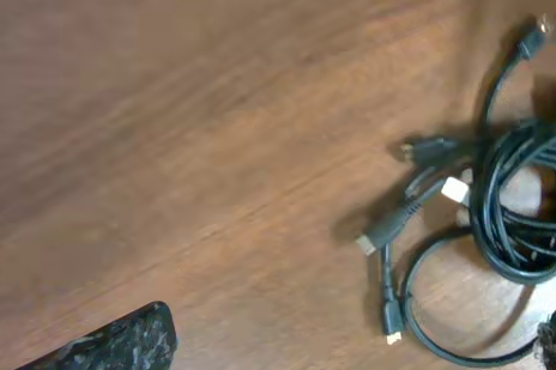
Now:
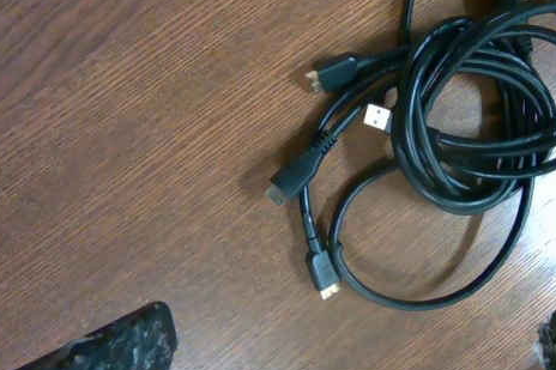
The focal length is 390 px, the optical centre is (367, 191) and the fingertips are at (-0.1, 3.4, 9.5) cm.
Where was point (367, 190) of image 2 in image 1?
[438, 251]
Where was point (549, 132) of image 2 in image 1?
out of view
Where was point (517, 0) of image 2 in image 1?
out of view
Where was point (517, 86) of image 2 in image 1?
out of view
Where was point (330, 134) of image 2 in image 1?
[416, 198]
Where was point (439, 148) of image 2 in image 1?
[505, 222]
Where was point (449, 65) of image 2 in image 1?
[524, 155]
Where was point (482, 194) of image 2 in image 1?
[541, 267]
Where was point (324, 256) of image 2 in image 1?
[395, 305]
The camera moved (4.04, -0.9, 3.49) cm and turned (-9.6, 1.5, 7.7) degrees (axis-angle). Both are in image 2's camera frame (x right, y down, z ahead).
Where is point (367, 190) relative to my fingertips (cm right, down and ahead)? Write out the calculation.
In image 1: (438, 251)
Lens distortion: small
Without the rotation = (438, 251) rotated by (9.6, -1.5, -7.7) degrees = (430, 176)
Parallax in x = 430 - 367 = 63 px
Pixels from centre = 430 - 367 = 63 px
Depth = (focal length × move right - pixels from centre × move ahead) / parallax = (390 × 4.04 - 63 × 3.49) / 63 = (1575.6 - 219.87) / 63 = 1355.73 / 63 = 21.5 cm
Right of the camera = (x - centre x) × depth / focal length = (367 - 367) × 21.5 / 390 = 0.0 cm
Down from the camera = (y - centre y) × depth / focal length = (190 - 191) × 21.5 / 390 = -0.1 cm
From the fingertips = (right, down, depth) - fingertips = (0.0, -0.1, 21.5) - (-0.1, 3.4, 9.5) = (0.1, -3.5, 12.0) cm
Between the fingers? no
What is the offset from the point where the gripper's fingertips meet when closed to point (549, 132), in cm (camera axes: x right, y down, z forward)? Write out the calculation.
In image 1: out of view, so can't triangulate
Depth ≈ 20.6 cm
Right of the camera = (x - centre x) × depth / focal length = (549 - 367) × 20.6 / 390 = 9.6 cm
Down from the camera = (y - centre y) × depth / focal length = (132 - 191) × 20.6 / 390 = -3.1 cm
From the fingertips = (right, down, depth) - fingertips = (9.6, -3.1, 20.6) - (-0.1, 3.4, 9.5) = (9.7, -6.5, 11.1) cm
Between the fingers? no
